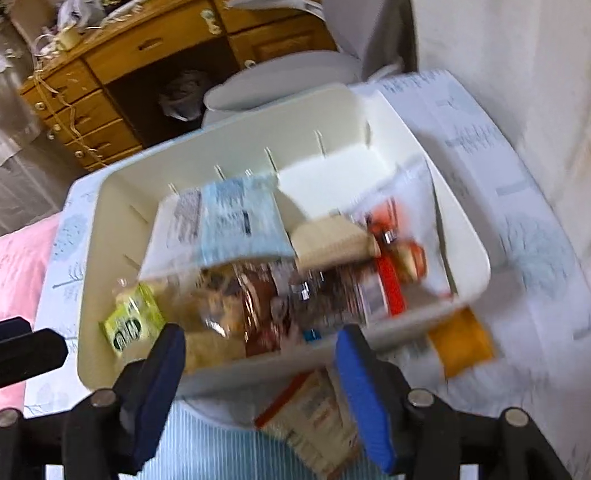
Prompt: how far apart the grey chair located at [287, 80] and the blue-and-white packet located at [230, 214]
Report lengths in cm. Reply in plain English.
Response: distance from the grey chair located at [287, 80] to the blue-and-white packet located at [230, 214] is roughly 27.9 cm

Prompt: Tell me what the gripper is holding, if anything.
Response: The gripper doesn't appear to be holding anything.

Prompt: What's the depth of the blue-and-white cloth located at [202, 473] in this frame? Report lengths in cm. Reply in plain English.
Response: Along the camera's viewing axis, the blue-and-white cloth located at [202, 473] is 24.2 cm out.

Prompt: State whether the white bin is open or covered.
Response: Open, with no lid on

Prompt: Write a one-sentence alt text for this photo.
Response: A white plastic bin of assorted packets sits on a leaf-patterned cloth, with a wooden desk and a grey chair behind it.

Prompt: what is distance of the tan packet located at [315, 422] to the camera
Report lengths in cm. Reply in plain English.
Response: The camera sees the tan packet located at [315, 422] at a depth of 23.9 cm.

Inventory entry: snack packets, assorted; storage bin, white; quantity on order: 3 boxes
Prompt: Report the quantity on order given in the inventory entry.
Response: The quantity on order is 3 boxes.

